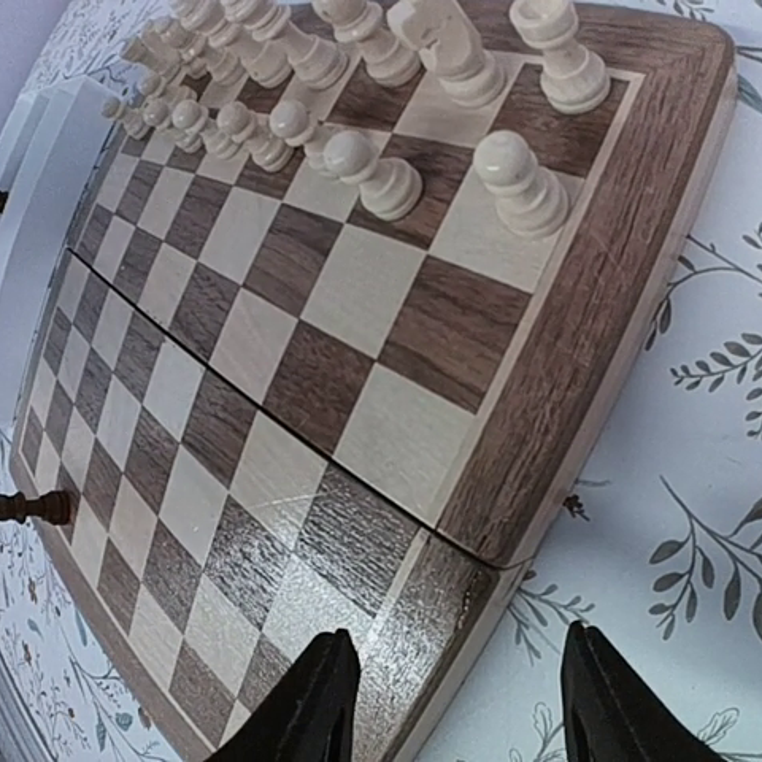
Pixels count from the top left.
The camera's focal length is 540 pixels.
1. does the board seen at column 316, row 416 fall within 0.12 meters of gripper tips
Return a boolean.
true
2. From the jaws, how far left or right is the dark pawn seen at column 53, row 508? (in metres)
left: 0.182
3. gripper pushed 0.12 meters where it points... still short of the dark pawn seen at column 53, row 508? Return a boolean.
false
